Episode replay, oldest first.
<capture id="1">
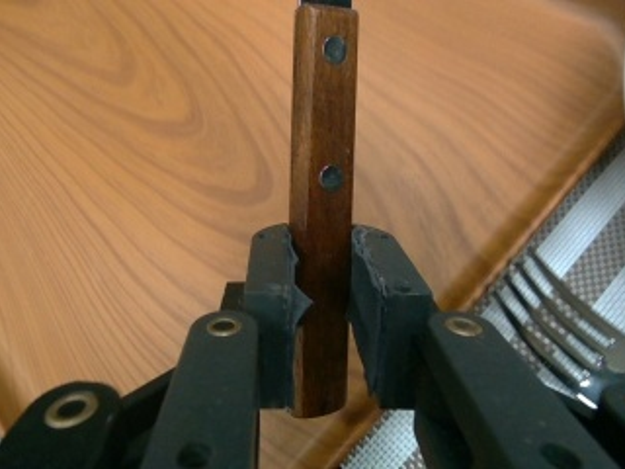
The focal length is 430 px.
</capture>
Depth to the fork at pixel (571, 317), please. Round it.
In this image, the depth of the fork at pixel (571, 317) is roughly 14 cm.
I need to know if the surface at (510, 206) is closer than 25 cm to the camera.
yes
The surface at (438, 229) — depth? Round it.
The photo places the surface at (438, 229) at a depth of 15 cm.
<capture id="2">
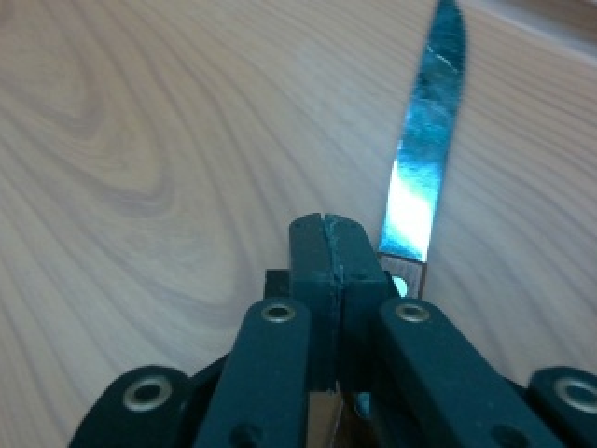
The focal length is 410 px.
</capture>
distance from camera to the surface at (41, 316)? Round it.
The surface at (41, 316) sits 12 cm from the camera.
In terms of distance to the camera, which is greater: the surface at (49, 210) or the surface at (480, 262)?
Checking the surface at (49, 210) against the surface at (480, 262), the farther from the camera turns out to be the surface at (49, 210).
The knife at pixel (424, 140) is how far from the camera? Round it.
The knife at pixel (424, 140) is at a depth of 13 cm.
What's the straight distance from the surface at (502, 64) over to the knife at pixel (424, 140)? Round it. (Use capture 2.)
From the surface at (502, 64) to the knife at pixel (424, 140) it is 4 cm.
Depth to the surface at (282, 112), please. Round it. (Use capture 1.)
The surface at (282, 112) sits 17 cm from the camera.
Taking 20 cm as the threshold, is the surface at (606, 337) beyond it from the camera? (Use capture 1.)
no
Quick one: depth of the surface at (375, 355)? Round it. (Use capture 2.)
The depth of the surface at (375, 355) is 8 cm.
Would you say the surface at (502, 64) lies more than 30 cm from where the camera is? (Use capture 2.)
no
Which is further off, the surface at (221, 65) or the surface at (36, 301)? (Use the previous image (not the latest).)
Depth comparison of the surface at (221, 65) and the surface at (36, 301): the farther is the surface at (221, 65).
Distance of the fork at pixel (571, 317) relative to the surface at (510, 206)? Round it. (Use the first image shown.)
The distance from the surface at (510, 206) to the fork at pixel (571, 317) is 4 cm.
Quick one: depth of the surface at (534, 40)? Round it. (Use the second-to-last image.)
The camera sees the surface at (534, 40) at a depth of 17 cm.
